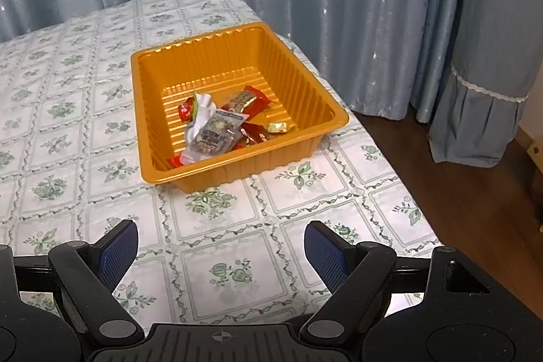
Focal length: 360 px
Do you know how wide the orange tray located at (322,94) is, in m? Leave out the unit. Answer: 0.216
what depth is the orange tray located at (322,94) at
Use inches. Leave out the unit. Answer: 15.1
